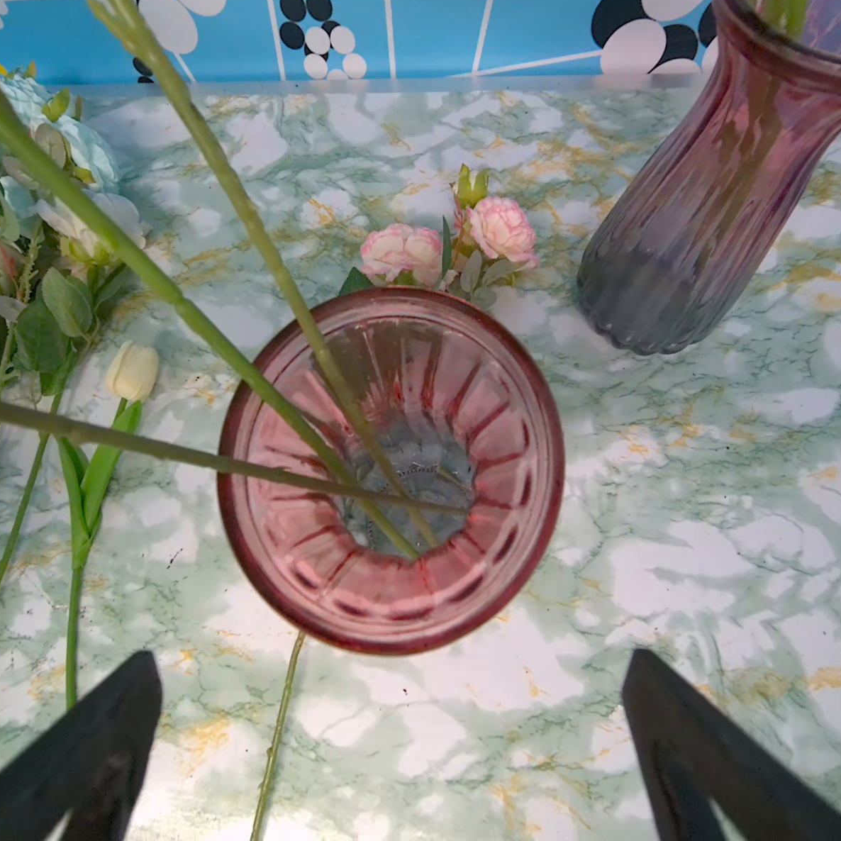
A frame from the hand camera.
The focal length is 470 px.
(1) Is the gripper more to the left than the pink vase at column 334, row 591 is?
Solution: no
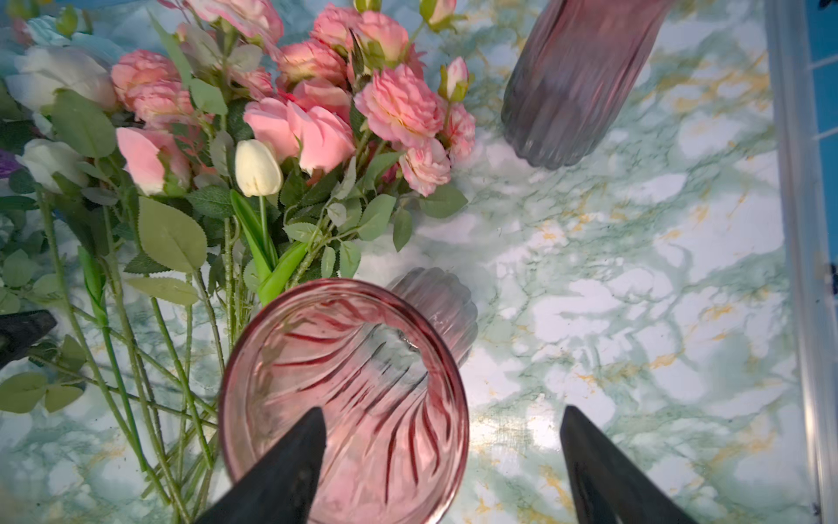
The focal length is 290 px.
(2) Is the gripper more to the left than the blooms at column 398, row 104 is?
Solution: no
